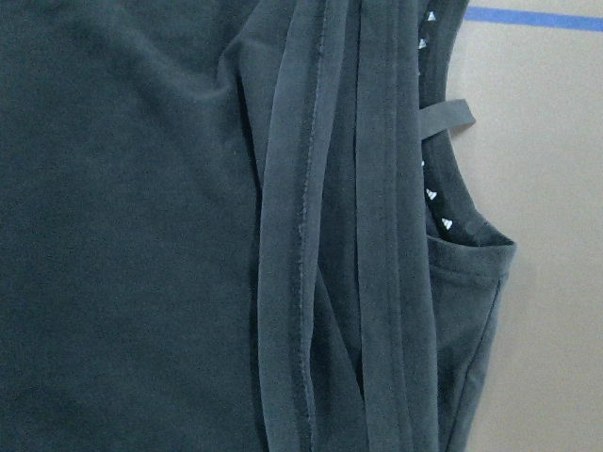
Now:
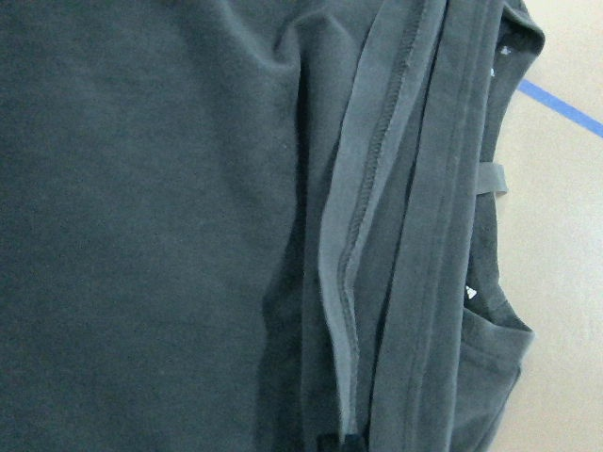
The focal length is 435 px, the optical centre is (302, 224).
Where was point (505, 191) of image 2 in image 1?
[472, 122]
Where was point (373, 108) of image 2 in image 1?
[301, 94]
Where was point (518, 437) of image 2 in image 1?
[533, 344]
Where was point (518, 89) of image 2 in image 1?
[470, 19]
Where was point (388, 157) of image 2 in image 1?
[322, 131]
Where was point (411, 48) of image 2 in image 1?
[324, 31]
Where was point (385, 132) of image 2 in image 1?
[314, 111]
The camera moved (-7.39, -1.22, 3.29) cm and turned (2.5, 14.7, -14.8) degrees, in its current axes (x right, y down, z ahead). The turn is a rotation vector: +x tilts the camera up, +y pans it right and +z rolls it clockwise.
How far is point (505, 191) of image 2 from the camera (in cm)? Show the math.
In image 1: (472, 122)
Lens distortion: small
Without the rotation = (472, 122) rotated by (-2.5, -14.7, 14.8) degrees = (369, 177)
Shift in x = 369 - 505 = -136 px
Pixels from centre = 369 - 302 = 67 px
Depth = (focal length * move right - pixels from centre * move ahead) / shift = (435 * (-7.39) - 67 * 3.29) / (-136) = (-3214.65 - 220.43) / (-136) = -3435.08 / (-136) = 25.3 cm
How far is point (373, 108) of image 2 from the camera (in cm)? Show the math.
In image 1: (301, 94)
Lens distortion: small
Without the rotation = (301, 94) rotated by (-2.5, -14.7, 14.8) degrees = (221, 101)
Shift in x = 221 - 373 = -152 px
Pixels from centre = 221 - 302 = -81 px
Depth = (focal length * move right - pixels from centre * move ahead) / shift = (435 * (-7.39) - (-81) * 3.29) / (-152) = (-3214.65 - (-266.49)) / (-152) = -2948.16 / (-152) = 19.4 cm
